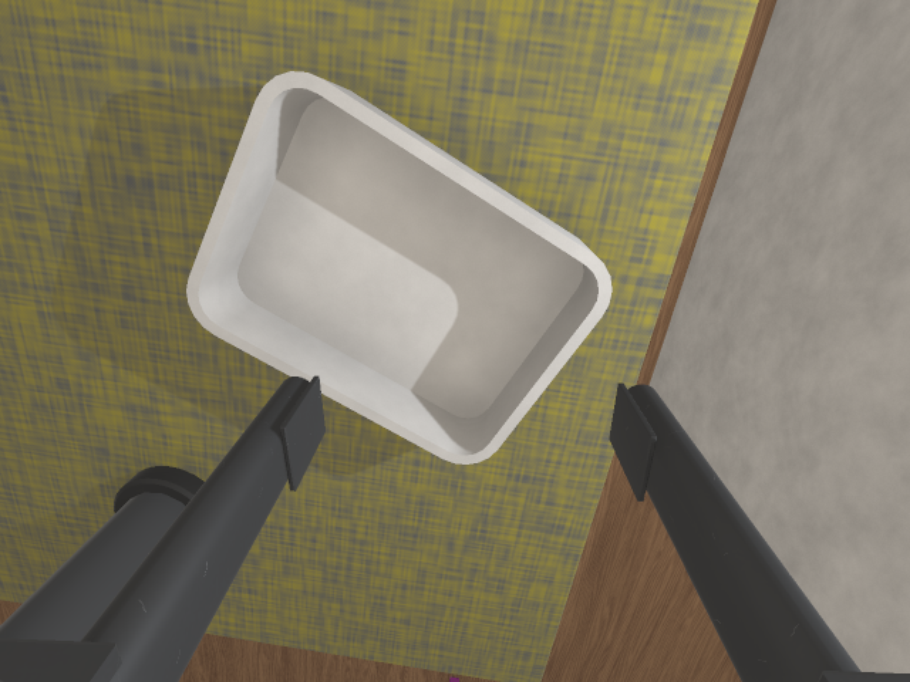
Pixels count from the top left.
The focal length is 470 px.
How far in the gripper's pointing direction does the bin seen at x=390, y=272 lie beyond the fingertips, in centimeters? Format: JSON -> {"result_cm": 21.1}
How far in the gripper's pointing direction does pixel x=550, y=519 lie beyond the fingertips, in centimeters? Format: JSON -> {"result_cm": 20.5}
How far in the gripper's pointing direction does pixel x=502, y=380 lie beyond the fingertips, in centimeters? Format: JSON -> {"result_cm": 20.6}
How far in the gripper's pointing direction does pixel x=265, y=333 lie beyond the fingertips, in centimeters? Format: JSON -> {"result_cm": 18.4}
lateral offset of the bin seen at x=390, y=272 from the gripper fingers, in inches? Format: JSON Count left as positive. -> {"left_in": 2.2}
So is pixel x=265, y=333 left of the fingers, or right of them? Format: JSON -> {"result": "left"}
